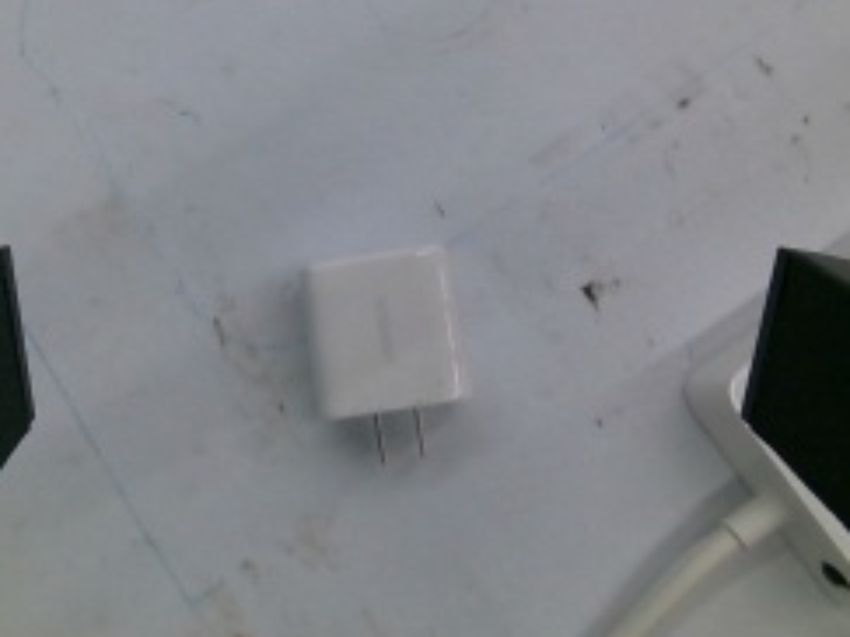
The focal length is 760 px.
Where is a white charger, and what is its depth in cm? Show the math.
Position in the image: (383, 309)
Edges: (316, 370), (457, 343)
Size in the image = sqrt((457 - 316)^2 + (370 - 343)^2) = 144 px
Real size ≈ 4.3 cm
Distance from the camera = focal length * real size / size in the image = 760 * 4.3 / 144 = 22.7 cm
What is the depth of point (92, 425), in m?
0.258
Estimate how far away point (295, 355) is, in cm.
25.8
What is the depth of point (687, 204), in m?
0.260
